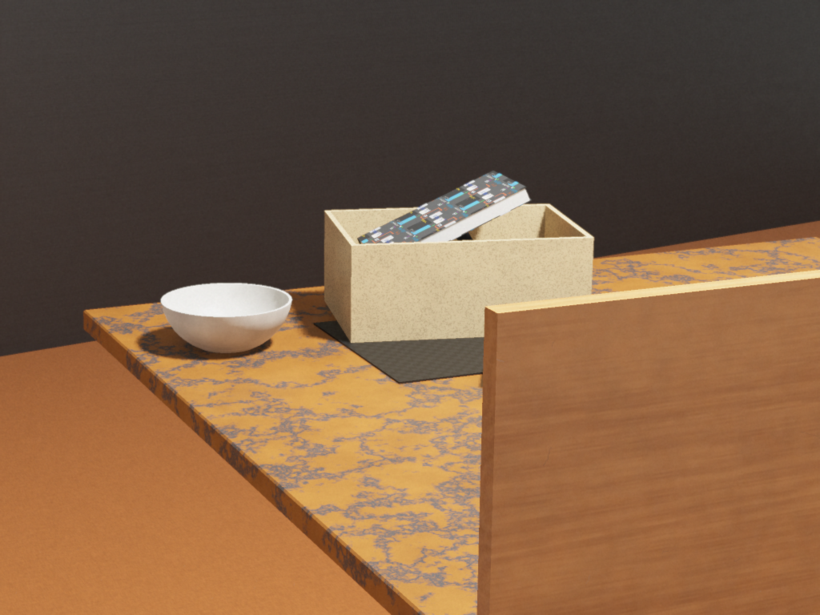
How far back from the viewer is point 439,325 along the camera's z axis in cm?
228.2

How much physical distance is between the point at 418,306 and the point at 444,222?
0.372 ft

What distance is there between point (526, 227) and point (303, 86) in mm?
3187

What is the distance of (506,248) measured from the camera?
227.4cm

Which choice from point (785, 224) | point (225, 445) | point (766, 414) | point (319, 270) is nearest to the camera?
point (766, 414)

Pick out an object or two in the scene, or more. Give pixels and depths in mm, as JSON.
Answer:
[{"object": "book", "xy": [453, 212], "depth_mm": 2326}]

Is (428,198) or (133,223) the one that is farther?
(428,198)

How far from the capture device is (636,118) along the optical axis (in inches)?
251.78

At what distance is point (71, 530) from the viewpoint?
3972 millimetres

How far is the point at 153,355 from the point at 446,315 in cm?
35.6

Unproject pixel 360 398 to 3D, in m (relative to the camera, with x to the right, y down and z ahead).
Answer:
(-0.054, 0.100, 2.062)

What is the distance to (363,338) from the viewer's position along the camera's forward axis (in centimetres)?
226.6

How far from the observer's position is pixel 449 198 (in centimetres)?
239.3

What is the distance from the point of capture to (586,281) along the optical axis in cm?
230.6

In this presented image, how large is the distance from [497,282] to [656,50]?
4247 millimetres

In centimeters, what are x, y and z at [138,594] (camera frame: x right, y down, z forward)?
(-52.8, 55.9, 365.8)

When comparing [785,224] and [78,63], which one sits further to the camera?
[785,224]

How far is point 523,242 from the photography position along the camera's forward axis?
2.276 m
